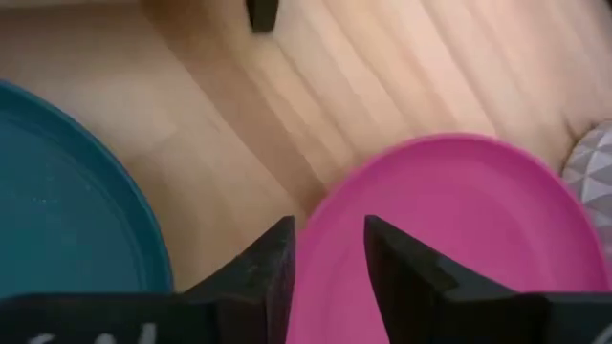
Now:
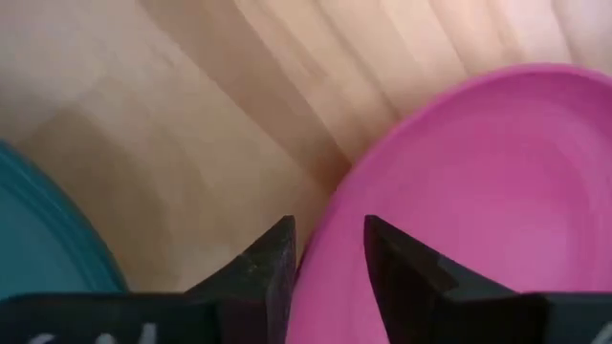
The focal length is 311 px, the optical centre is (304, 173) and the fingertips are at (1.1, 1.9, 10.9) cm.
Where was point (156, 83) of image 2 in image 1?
[206, 141]
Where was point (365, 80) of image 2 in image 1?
[344, 143]
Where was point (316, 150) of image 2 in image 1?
[307, 189]
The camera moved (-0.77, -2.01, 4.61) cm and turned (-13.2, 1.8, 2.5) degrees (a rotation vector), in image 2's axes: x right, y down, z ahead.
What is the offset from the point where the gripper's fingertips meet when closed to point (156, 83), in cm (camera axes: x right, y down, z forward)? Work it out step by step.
In image 1: (206, 141)
Lens distortion: small
Without the rotation = (206, 141) rotated by (13.2, -1.8, -2.5) degrees = (187, 70)
Disparity in x = 187 - 156 = 31 px
Pixels from centre = 187 - 304 = -117 px
Depth = (focal length × move right - pixels from centre × move ahead) / disparity = (311 × (-0.77) - (-117) × 4.61) / 31 = (-239.47 - (-539.37)) / 31 = 299.9 / 31 = 9.7 cm
Right of the camera = (x - centre x) × depth / focal length = (156 - 304) × 9.7 / 311 = -4.6 cm
Down from the camera = (y - centre y) × depth / focal length = (83 - 173) × 9.7 / 311 = -2.8 cm
From the fingertips = (right, down, depth) - fingertips = (-4.6, -2.8, 9.7) - (1.1, 1.9, 10.9) = (-5.7, -4.7, -1.2) cm
Would closing now pinch that exact spot? no
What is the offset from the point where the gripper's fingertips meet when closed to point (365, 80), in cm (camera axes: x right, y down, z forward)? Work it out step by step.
In image 1: (344, 143)
Lens distortion: small
Without the rotation = (344, 143) rotated by (13.2, -1.8, -2.5) degrees = (333, 66)
Disparity in x = 333 - 365 = -32 px
Pixels from centre = 333 - 304 = 29 px
Depth = (focal length × move right - pixels from centre × move ahead) / disparity = (311 × (-0.77) - 29 × 4.61) / (-32) = (-239.47 - 133.69) / (-32) = -373.16 / (-32) = 11.7 cm
Right of the camera = (x - centre x) × depth / focal length = (365 - 304) × 11.7 / 311 = 2.3 cm
Down from the camera = (y - centre y) × depth / focal length = (80 - 173) × 11.7 / 311 = -3.5 cm
From the fingertips = (right, down, depth) - fingertips = (2.3, -3.5, 11.7) - (1.1, 1.9, 10.9) = (1.2, -5.4, 0.8) cm
Would closing now pinch that exact spot? no
